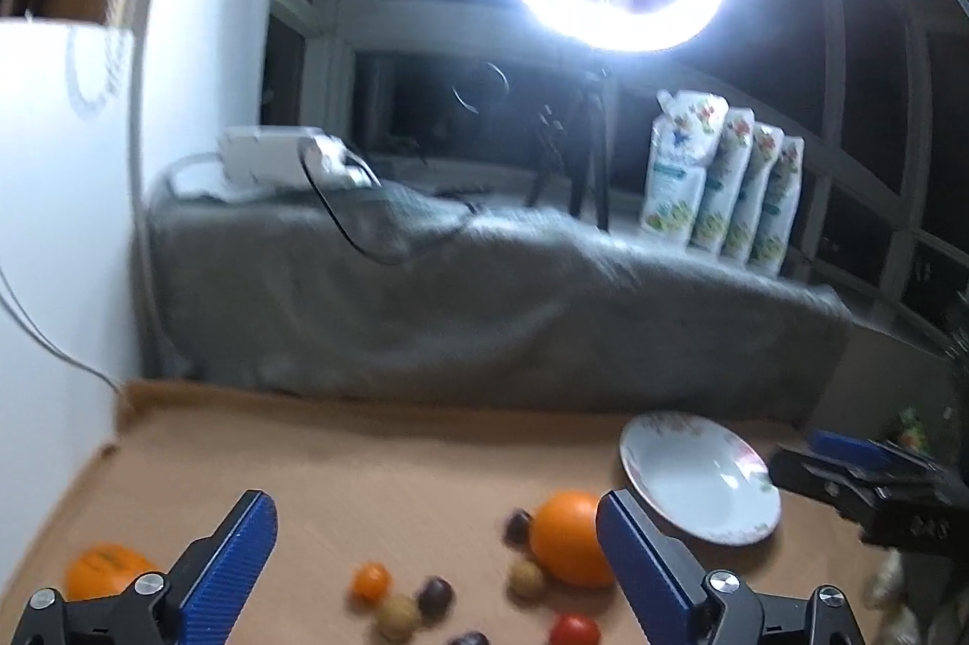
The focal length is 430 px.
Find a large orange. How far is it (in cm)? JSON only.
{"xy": [563, 529], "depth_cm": 24.2}
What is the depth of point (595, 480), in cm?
35.5
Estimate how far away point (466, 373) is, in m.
0.362
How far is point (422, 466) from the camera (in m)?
0.352
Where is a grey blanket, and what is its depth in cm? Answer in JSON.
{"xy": [528, 310], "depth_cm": 34.4}
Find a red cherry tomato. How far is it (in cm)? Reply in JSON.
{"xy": [575, 636], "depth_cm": 20.1}
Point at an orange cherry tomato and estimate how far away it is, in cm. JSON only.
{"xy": [370, 586], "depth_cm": 23.5}
